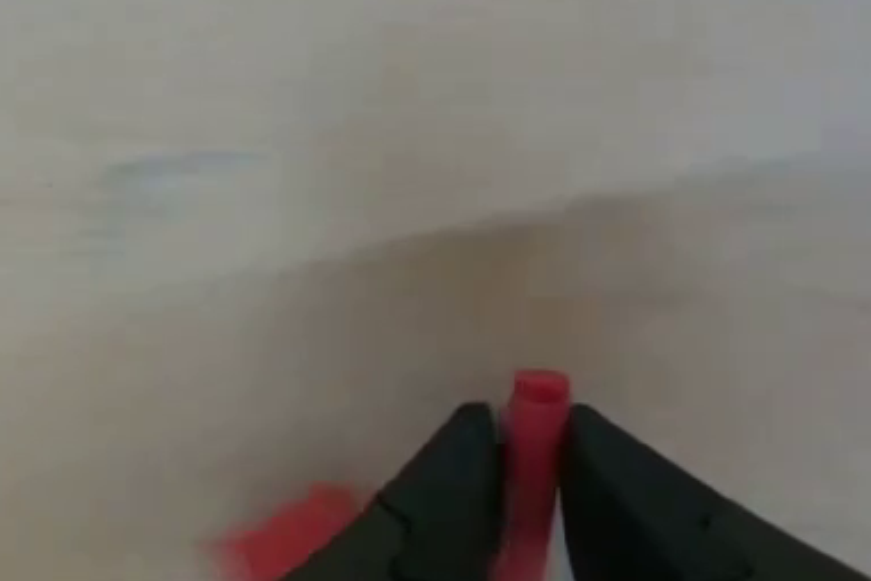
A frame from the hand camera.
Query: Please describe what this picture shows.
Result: A blurry close-up view shows dark gripper fingers holding a slender red object above a pale surface, with another red item partly visible nearby.
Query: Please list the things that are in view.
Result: Dark gripper fingers, slender red object, blurry red item, pale surface
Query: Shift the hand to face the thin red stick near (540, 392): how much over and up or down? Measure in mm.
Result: right 1; up 10
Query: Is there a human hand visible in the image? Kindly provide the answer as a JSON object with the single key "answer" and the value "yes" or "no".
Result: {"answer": "no"}
